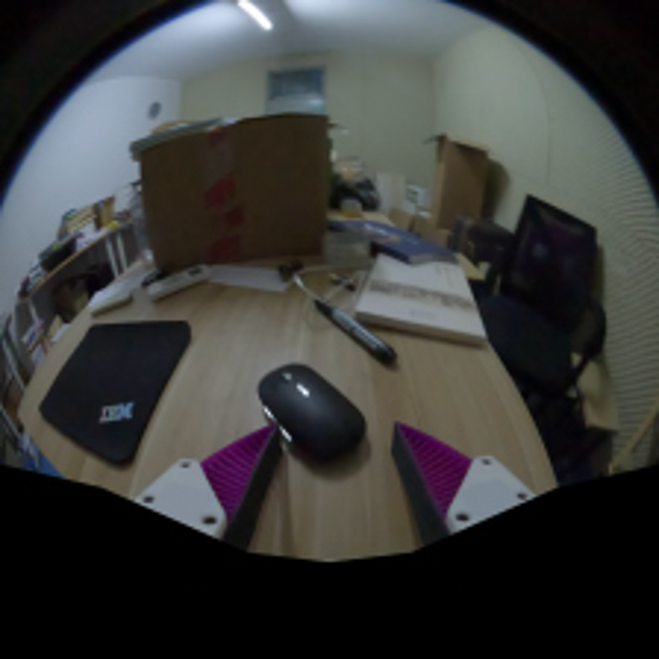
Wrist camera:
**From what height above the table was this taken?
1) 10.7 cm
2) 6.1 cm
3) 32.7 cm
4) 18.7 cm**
4

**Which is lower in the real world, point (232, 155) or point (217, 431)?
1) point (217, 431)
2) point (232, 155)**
1

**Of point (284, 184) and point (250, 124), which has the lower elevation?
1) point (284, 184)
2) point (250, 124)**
1

